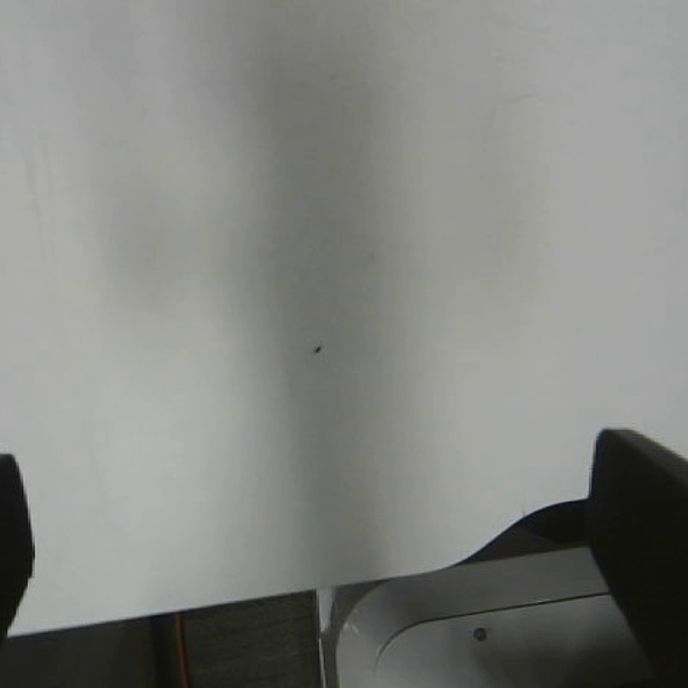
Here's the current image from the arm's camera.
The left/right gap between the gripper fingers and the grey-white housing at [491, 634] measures 8.4 cm to the right.
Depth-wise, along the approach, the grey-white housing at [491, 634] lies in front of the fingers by 15.8 cm.
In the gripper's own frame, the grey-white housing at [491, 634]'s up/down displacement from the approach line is 18.2 cm down.
